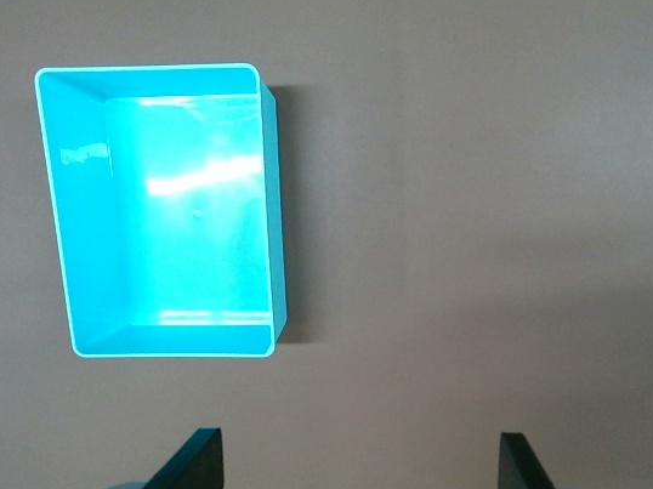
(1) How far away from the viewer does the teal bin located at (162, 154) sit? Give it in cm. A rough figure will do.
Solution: 60cm
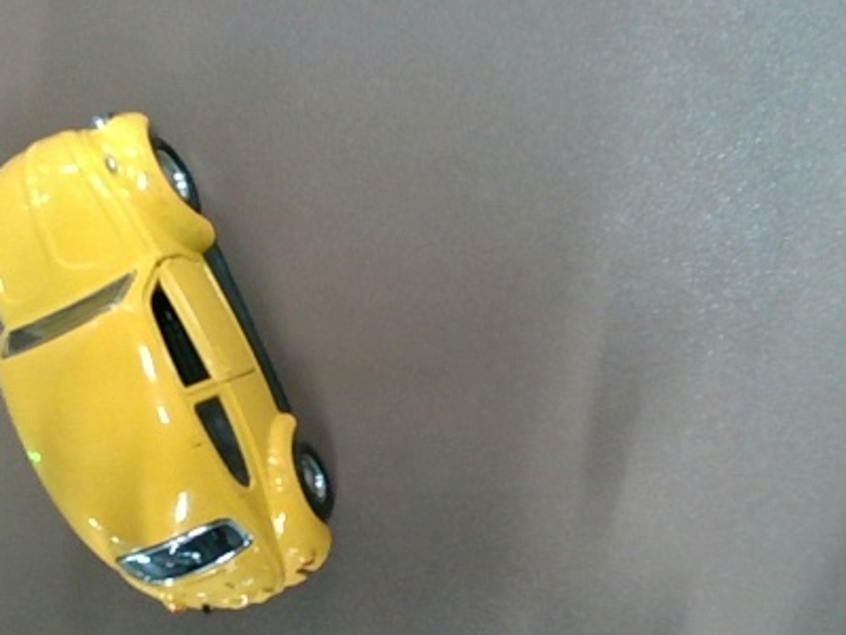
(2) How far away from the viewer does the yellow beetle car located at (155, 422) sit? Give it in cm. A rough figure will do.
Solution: 15cm
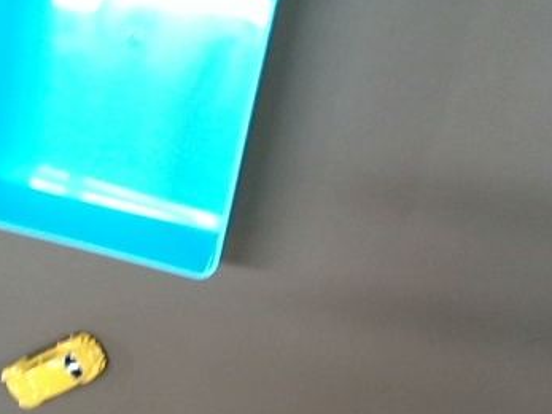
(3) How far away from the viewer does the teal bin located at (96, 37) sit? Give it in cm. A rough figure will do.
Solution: 52cm
